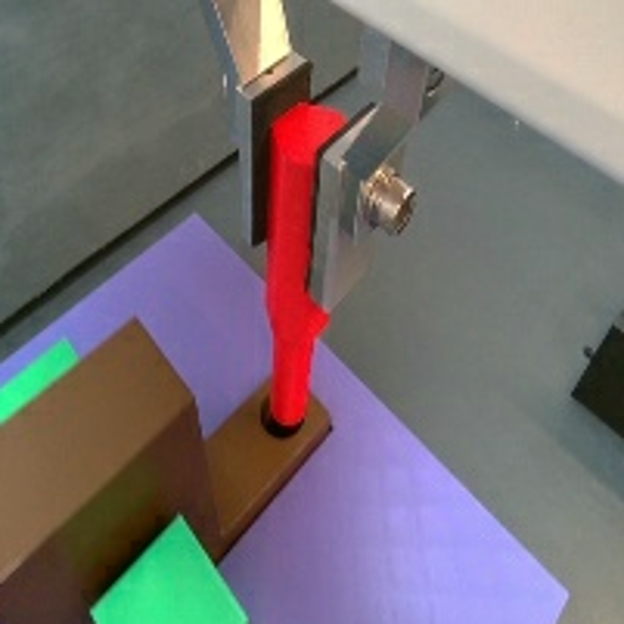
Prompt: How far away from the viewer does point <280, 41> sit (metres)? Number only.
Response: 0.136

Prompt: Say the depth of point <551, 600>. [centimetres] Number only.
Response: 18.1

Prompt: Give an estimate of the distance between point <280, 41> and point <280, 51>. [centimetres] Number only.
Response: 0.2

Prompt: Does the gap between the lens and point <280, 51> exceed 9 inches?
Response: no

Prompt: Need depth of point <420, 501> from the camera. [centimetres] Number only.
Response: 19.9

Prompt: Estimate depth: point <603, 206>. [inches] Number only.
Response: 15.2

